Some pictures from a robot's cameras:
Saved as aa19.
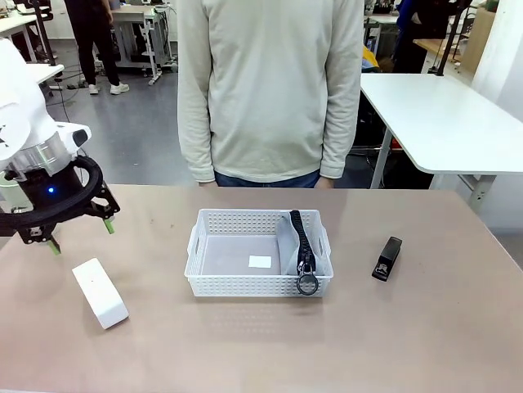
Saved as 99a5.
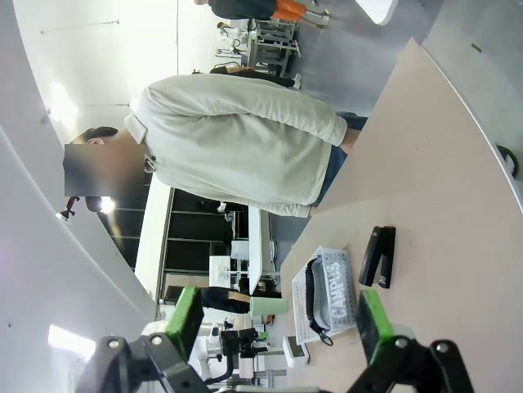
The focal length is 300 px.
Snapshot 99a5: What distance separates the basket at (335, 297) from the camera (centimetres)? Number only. 64
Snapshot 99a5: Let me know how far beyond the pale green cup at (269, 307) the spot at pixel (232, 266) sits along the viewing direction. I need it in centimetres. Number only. 304
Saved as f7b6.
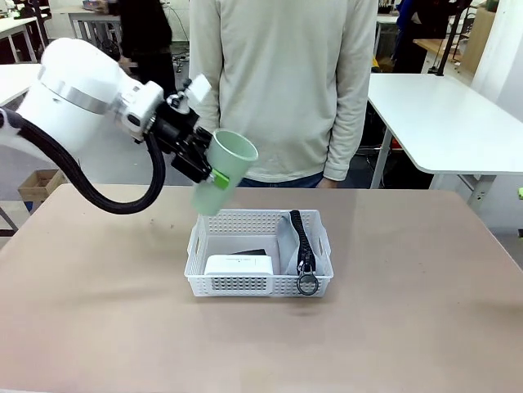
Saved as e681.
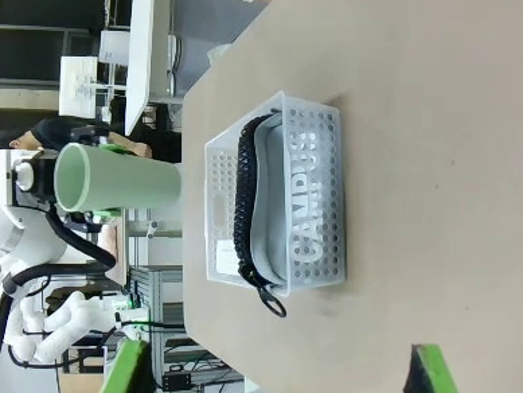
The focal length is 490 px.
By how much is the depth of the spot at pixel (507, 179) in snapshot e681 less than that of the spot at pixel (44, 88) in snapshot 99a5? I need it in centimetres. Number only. 350
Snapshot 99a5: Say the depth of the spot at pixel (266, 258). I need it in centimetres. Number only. 228
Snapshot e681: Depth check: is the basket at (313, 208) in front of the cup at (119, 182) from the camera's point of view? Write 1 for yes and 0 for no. 1
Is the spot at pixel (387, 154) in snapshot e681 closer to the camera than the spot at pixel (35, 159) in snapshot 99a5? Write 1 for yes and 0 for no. 1
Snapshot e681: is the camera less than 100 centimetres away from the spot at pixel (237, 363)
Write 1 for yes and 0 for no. 1
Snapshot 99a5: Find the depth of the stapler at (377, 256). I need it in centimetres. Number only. 51
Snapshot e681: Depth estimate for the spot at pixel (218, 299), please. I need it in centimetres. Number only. 92
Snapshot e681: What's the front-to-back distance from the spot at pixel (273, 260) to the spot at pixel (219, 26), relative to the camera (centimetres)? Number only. 266
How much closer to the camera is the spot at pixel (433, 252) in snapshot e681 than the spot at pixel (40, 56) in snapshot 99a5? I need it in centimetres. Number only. 298
